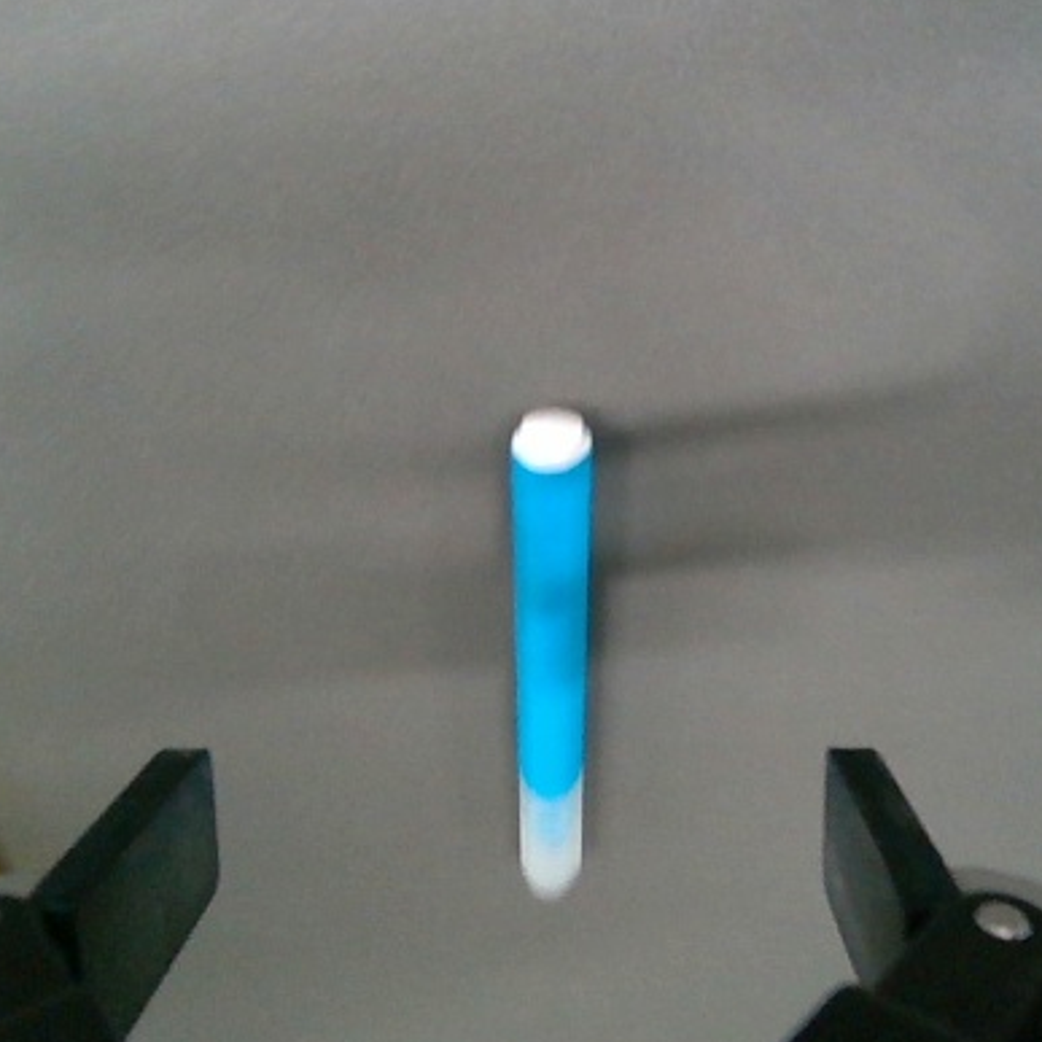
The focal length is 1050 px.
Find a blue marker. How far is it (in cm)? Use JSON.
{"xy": [550, 442], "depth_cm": 19.2}
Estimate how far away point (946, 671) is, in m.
0.222
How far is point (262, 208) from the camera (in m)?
0.181
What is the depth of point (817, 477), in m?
0.200
